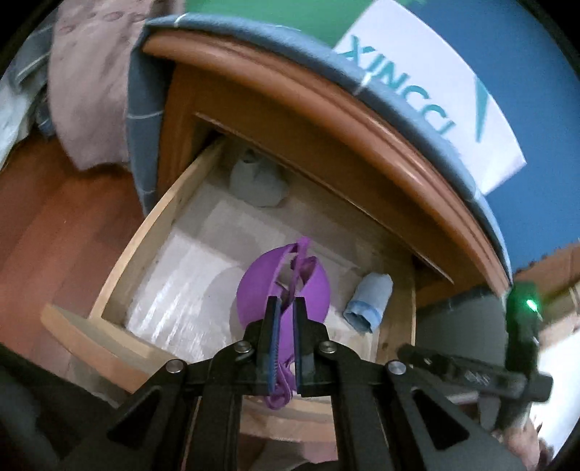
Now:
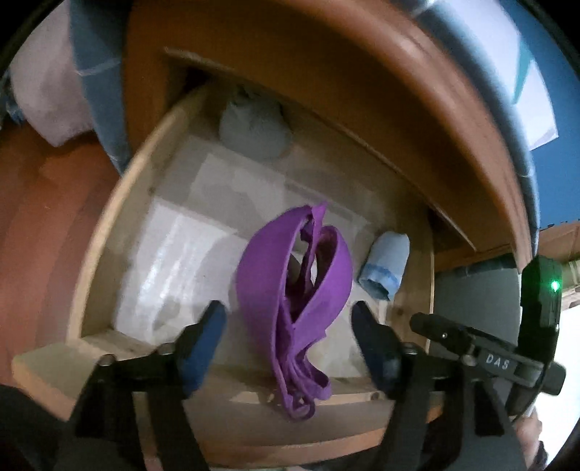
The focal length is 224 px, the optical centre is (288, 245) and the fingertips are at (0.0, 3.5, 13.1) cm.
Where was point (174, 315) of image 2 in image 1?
[180, 324]
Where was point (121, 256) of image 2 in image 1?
[142, 270]
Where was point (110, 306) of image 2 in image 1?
[126, 308]
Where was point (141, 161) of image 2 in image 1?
[169, 196]
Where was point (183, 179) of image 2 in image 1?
[198, 216]
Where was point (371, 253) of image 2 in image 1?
[355, 291]
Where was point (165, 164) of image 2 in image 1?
[186, 202]
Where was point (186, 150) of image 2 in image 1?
[202, 194]
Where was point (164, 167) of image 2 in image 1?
[184, 204]
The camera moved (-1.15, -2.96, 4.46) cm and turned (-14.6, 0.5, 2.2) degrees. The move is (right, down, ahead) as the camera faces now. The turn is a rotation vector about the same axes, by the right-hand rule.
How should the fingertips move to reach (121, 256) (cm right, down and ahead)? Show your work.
In image 1: (142, 270)
Lens distortion: too large to triangulate
Depth by eye ≈ 14.6 cm
Right of the camera ≈ -13.7 cm
Down from the camera ≈ 0.9 cm
From the fingertips = (right, down, depth) - fingertips = (-13.7, 0.9, 14.6) - (0.0, 3.5, 13.1) = (-13.7, -2.6, 1.5) cm
Between the fingers? no
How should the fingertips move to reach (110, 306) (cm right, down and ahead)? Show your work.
In image 1: (126, 308)
Lens distortion: significant, but it mostly cancels in the depth
Without the rotation = (126, 308) rotated by (14.6, -0.5, -2.2) degrees = (131, 255)
Shift in y = 255 - 306 = -51 px
Pixels from centre = 255 - 245 = 10 px
Depth = (focal length × move down - pixels from centre × move ahead) / shift = (224 × (-2.96) - 10 × 4.46) / (-51) = (-663.04 - 44.6) / (-51) = -707.64 / (-51) = 13.9 cm
Right of the camera ≈ -15.1 cm
Down from the camera ≈ 5.1 cm
From the fingertips = (right, down, depth) - fingertips = (-15.1, 5.1, 13.9) - (0.0, 3.5, 13.1) = (-15.1, 1.6, 0.8) cm
Between the fingers? no
